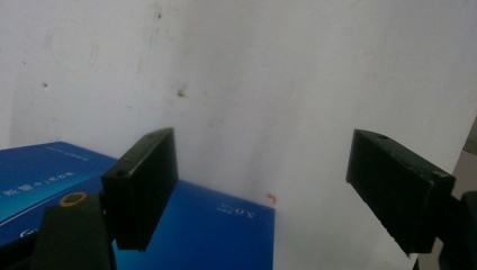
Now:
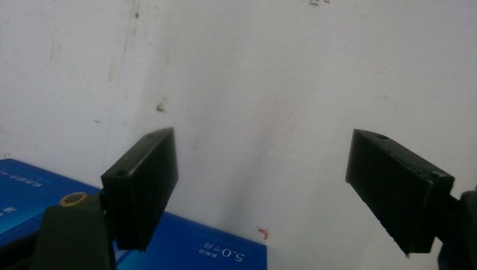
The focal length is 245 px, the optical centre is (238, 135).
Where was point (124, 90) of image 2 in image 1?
[150, 80]
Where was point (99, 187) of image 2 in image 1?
hidden
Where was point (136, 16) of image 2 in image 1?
[159, 17]
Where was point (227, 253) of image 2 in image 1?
[240, 211]
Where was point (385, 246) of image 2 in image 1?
hidden
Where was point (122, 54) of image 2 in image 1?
[148, 49]
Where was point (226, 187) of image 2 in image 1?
[238, 159]
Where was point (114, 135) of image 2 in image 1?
[143, 118]
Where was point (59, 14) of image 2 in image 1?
[96, 19]
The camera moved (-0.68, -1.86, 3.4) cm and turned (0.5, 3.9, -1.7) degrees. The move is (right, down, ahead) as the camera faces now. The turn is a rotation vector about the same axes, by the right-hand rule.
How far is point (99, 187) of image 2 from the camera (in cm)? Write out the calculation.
Same point in image 1: hidden, so can't triangulate
Depth ≈ 21.6 cm
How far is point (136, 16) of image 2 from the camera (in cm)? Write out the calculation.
Same point in image 1: (159, 17)
Lens distortion: small
Without the rotation = (159, 17) rotated by (-0.5, -3.9, 1.7) degrees = (144, 14)
Parallax in x = 144 - 136 = 8 px, too small to triangulate
Depth ≈ 19.3 cm
